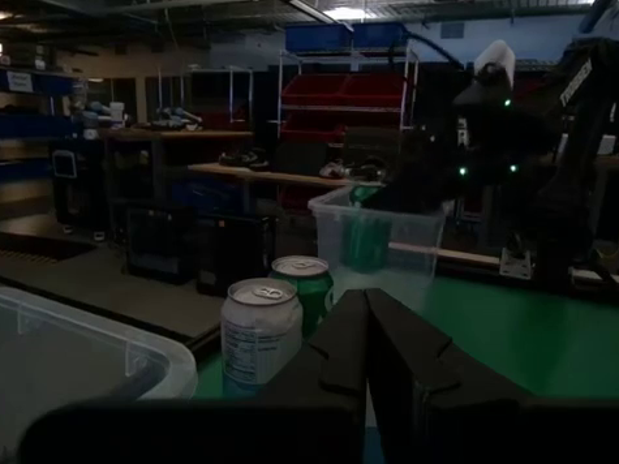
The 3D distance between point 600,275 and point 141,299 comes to 8.4 feet.
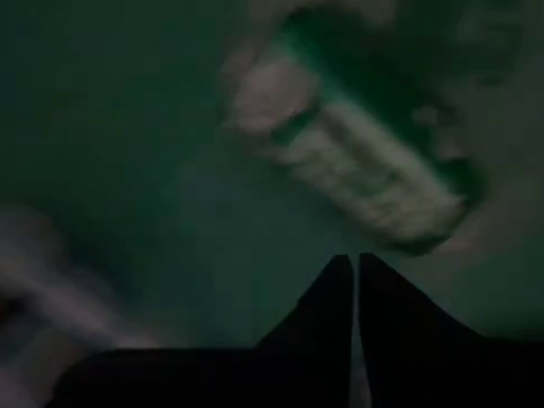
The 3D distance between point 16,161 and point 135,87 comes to 0.4 feet.
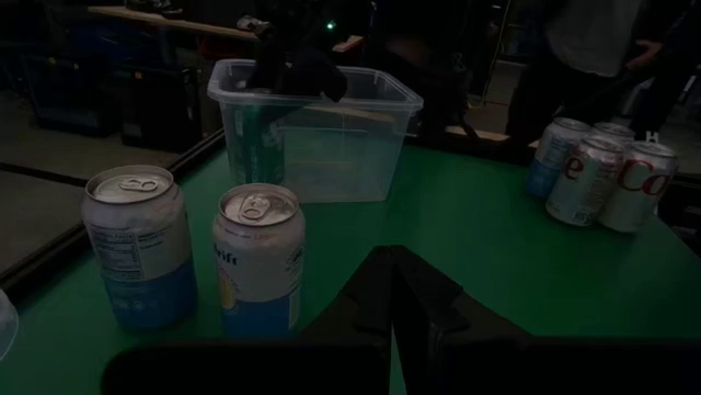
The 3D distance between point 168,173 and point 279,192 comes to 0.3 feet.
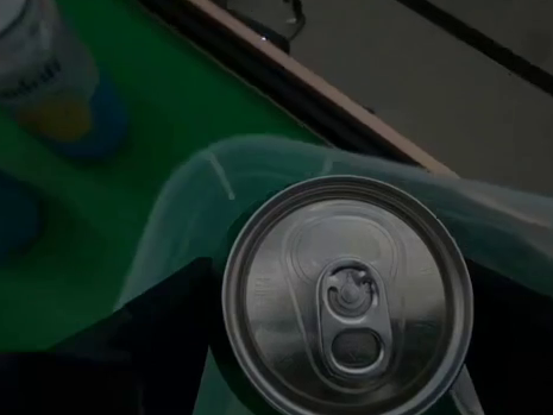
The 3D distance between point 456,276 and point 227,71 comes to 0.9 feet.
